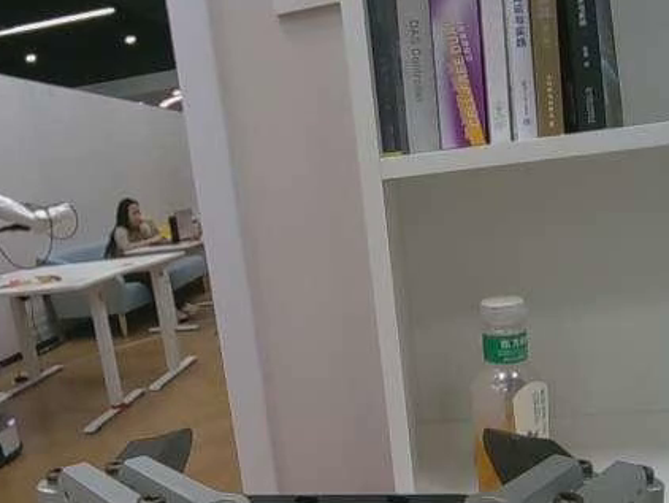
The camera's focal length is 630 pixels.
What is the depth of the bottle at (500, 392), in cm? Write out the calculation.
True size ≈ 6.7 cm
Edges: (473, 394), (547, 391)
Size in pixels = √((547 - 473)² + (394 - 391)²) = 74 px
Distance = focal length × true size / size in pixels = 630 × 6.7 / 74 = 57.0 cm
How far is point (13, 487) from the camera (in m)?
2.56
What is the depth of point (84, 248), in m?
4.83
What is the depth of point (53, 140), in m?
5.39
